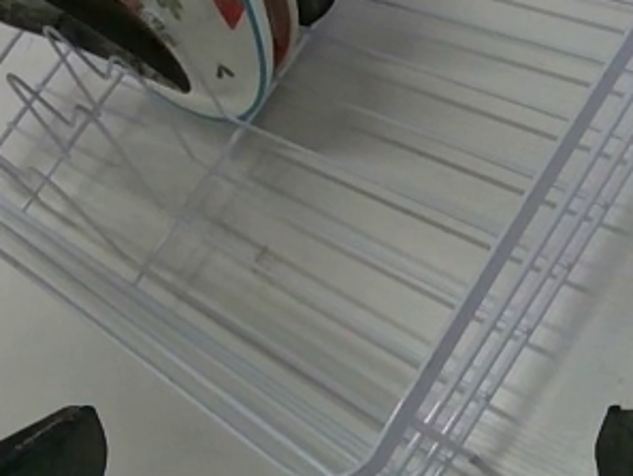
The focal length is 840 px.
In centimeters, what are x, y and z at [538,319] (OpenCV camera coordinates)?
(8.6, 3.2, 32.4)

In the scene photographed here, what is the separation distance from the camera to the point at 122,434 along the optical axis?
0.416 metres

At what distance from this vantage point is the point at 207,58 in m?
0.444

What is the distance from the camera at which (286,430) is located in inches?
14.75

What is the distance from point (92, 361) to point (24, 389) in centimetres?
4.7

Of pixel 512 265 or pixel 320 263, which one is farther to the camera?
pixel 320 263

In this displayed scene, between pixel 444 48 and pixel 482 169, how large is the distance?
0.255ft

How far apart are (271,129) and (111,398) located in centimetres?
16.5

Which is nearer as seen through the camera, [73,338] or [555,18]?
[555,18]

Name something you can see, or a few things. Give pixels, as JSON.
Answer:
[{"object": "wire dish rack", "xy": [523, 208]}]

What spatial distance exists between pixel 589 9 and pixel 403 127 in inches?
4.11

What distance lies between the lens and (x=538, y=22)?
411 mm

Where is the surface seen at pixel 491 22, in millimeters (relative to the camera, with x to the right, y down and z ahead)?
(87, -106, 424)

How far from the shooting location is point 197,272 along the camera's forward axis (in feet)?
1.446

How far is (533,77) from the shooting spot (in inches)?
15.66

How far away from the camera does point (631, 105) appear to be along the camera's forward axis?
1.203ft

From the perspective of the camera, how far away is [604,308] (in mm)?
333

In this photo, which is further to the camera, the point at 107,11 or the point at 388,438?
the point at 107,11
